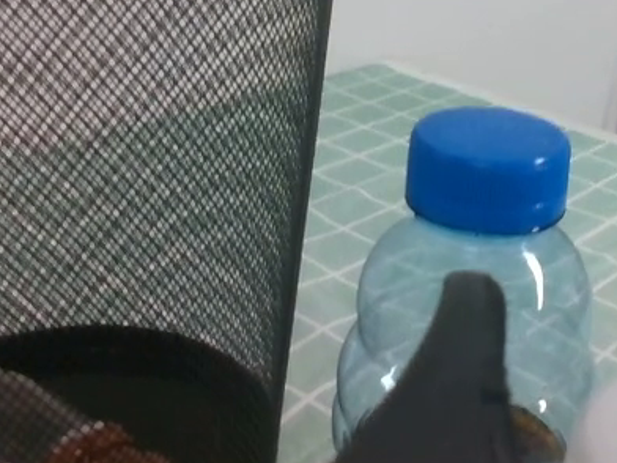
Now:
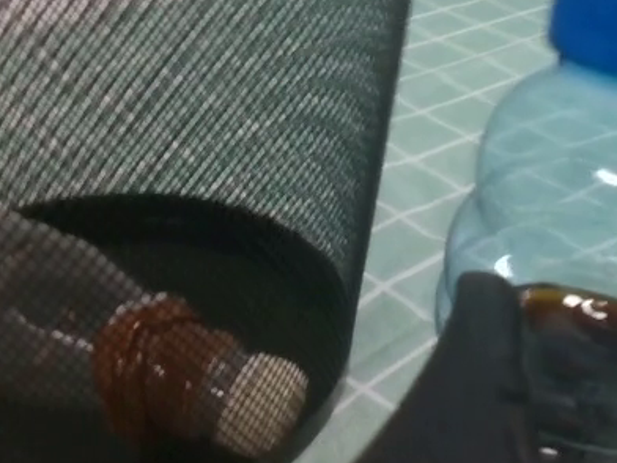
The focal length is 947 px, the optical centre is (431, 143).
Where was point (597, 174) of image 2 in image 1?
hidden
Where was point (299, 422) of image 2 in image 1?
out of view
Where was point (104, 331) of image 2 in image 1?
[50, 460]
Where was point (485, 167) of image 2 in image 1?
[363, 299]
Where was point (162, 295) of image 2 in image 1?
[100, 423]
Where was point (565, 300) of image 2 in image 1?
hidden
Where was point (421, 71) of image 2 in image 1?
[342, 188]
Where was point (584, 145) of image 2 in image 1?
[439, 280]
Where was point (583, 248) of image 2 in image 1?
hidden
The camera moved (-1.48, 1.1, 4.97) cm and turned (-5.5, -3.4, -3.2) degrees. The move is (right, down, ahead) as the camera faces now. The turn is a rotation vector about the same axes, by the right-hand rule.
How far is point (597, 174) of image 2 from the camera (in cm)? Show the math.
Match in image 1: hidden, so can't triangulate
Estimated depth ≈ 18.3 cm
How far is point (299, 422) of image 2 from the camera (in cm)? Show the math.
Match in image 1: out of view, so can't triangulate
Estimated depth ≈ 32.0 cm
